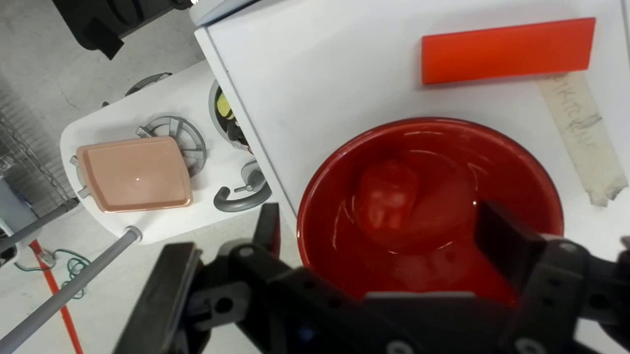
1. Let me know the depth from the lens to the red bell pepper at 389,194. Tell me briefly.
I'd estimate 24.0 cm.
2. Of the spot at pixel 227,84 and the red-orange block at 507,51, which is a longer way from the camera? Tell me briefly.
The spot at pixel 227,84 lies farther out.
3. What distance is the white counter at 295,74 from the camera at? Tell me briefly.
Around 25.2 cm.
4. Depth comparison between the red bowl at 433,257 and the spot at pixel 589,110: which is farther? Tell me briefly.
The red bowl at 433,257 lies farther out.
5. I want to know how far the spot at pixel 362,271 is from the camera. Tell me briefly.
Somewhere near 27.8 cm.
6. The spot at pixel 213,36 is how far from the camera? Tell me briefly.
I'd say 24.9 cm.
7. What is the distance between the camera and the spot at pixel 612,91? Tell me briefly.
Somewhere near 22.5 cm.
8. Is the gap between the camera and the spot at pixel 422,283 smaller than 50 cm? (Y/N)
Y
